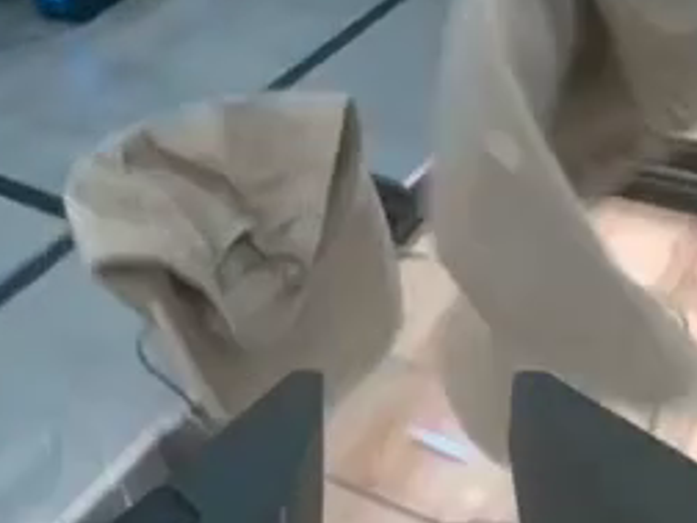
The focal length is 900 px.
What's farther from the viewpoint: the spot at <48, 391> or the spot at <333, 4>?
That would be the spot at <333, 4>.
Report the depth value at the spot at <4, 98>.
Around 9.3 ft.
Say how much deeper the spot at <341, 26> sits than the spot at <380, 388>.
7.9 ft behind.
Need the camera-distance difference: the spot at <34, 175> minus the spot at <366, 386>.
Around 6.1 ft deeper.
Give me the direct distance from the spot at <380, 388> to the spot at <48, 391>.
My estimate is 4.4 ft.
